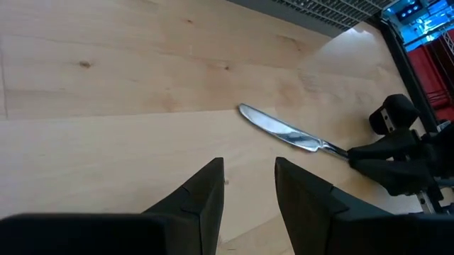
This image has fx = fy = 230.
Lining my fingers up with the knife at (x=286, y=132) takes a sideways move of 46 mm to the right.
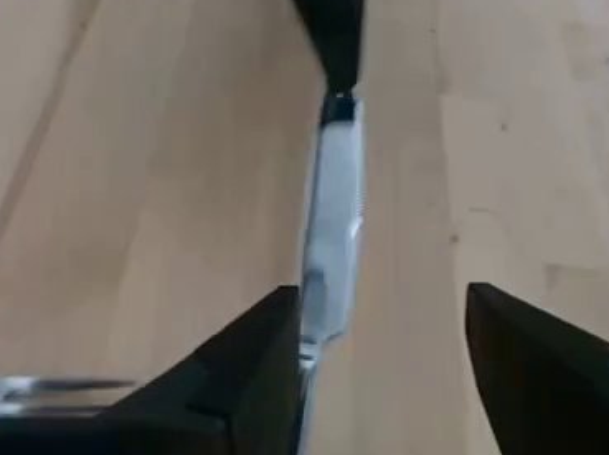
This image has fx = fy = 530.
Lining my fingers up with the silver fork at (x=9, y=396) takes a sideways move of 117 mm to the left.
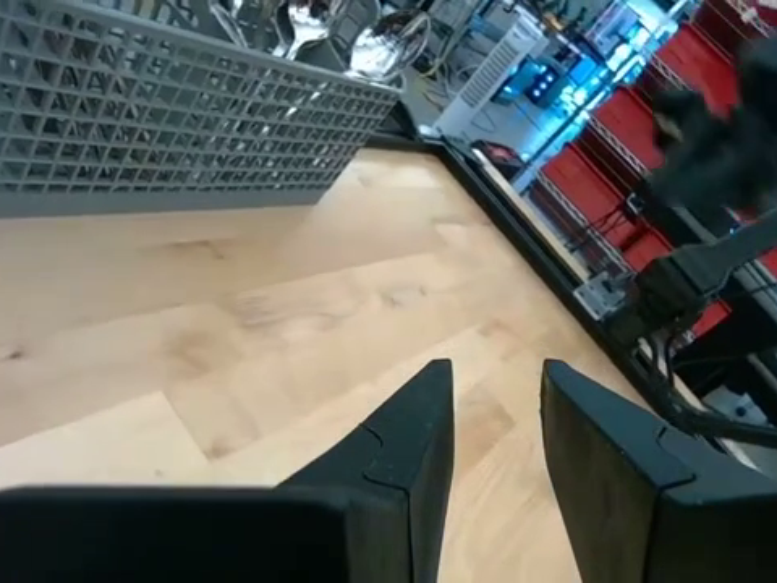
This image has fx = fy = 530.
Lining my fingers up with the silverware at (x=389, y=46) takes a sideways move of 52 mm to the left.
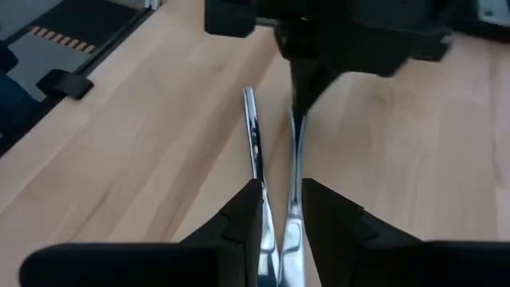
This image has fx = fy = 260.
Lining my fingers up with the silverware at (x=268, y=256) takes a sideways move of 2 mm to the left.
